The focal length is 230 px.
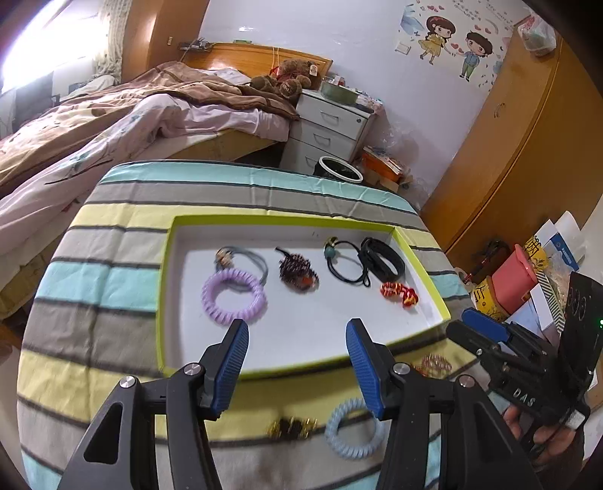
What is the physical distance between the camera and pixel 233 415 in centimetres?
13.6

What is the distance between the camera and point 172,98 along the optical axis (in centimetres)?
54.9

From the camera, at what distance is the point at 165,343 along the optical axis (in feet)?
0.443

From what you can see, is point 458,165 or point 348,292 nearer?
point 348,292

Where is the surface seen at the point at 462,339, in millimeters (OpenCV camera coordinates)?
(136, 63, 151)

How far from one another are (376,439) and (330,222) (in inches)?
9.17

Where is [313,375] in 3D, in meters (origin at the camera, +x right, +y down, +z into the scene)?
(0.012, 0.092, 0.175)

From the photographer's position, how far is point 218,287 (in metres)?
0.200

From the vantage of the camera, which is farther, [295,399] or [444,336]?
[444,336]

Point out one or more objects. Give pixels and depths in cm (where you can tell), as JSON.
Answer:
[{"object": "striped cloth", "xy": [113, 287], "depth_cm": 16.2}, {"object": "lilac spiral hair tie", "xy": [233, 296]}, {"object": "red-and-yellow knotted cord", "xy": [400, 294]}, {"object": "pale blue spiral hair tie", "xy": [352, 430]}, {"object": "green bead", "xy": [329, 251], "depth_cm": 26.0}, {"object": "black watch band", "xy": [381, 258]}]

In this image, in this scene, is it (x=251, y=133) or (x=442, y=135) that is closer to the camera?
(x=251, y=133)

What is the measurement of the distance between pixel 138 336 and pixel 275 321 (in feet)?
0.389

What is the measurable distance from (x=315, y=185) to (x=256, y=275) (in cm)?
22.2

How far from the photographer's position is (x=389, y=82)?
112.7 centimetres

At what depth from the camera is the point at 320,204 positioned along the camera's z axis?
0.345m

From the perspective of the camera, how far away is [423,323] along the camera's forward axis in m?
0.245

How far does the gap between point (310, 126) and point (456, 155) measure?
102.7 cm

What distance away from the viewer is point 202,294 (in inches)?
7.20
